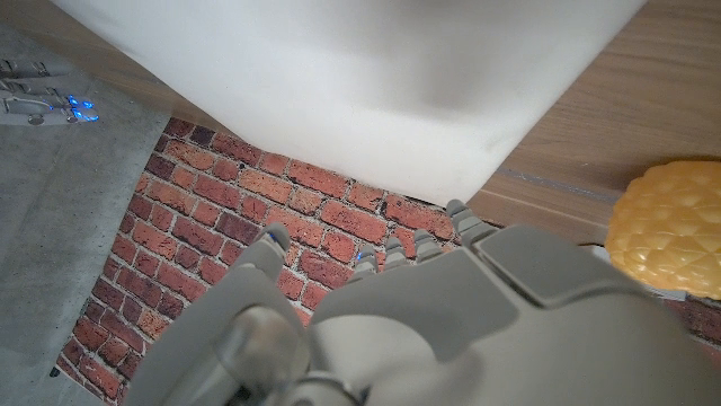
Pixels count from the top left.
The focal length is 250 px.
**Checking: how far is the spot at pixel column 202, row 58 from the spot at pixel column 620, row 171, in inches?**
19.7

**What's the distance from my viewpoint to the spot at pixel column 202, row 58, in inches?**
13.3

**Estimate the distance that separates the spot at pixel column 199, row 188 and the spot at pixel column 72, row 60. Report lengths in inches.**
16.6

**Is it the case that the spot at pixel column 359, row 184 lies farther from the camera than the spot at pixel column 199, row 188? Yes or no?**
No

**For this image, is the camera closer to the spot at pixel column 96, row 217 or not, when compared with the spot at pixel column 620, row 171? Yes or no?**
No

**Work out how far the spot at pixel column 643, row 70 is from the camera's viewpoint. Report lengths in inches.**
6.0

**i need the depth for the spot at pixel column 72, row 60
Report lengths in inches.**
26.4

